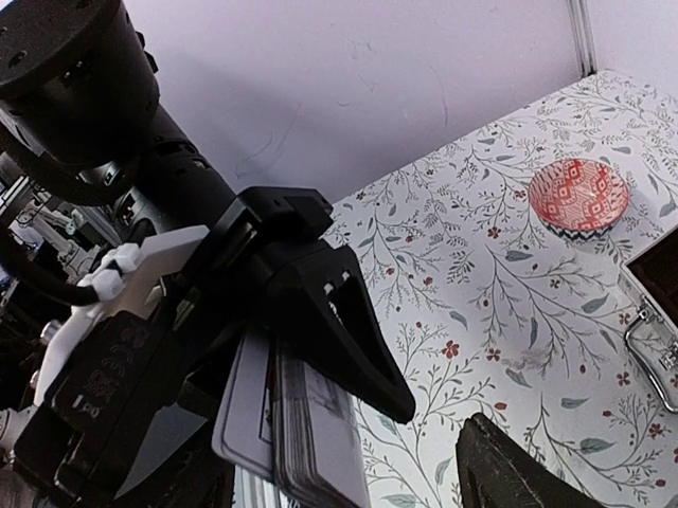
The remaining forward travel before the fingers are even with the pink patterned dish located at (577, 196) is 11.8 in.
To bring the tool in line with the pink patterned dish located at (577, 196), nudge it right.
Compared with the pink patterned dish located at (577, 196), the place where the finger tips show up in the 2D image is lower.
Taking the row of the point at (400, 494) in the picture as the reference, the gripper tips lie above it.
